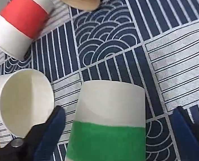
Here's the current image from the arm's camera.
The distance between the lens and the plain white cup at (21, 98) is 17.8 centimetres.
The camera depth at the surface at (101, 50) is 18.7 centimetres.
Seen from the camera, the surface at (197, 137) lies at a depth of 7.7 centimetres.
